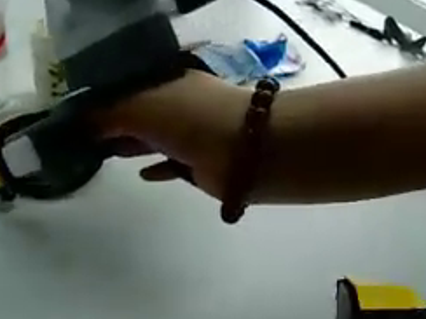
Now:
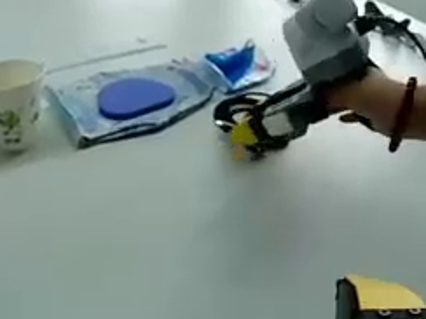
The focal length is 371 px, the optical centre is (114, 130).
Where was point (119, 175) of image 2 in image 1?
hidden
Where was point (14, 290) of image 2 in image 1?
[63, 236]
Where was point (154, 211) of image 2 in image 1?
hidden
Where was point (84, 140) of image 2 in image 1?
hidden
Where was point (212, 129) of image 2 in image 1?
hidden
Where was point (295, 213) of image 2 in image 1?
hidden
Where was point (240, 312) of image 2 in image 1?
[289, 272]
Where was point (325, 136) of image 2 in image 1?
hidden
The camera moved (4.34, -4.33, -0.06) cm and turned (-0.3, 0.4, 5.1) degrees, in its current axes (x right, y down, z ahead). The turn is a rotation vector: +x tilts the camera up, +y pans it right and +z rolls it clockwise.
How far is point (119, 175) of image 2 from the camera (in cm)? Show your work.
In image 1: hidden, so can't triangulate
Depth ≈ 36.2 cm
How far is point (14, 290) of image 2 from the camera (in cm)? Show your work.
In image 1: (63, 236)
Lens distortion: too large to triangulate
Depth ≈ 25.0 cm
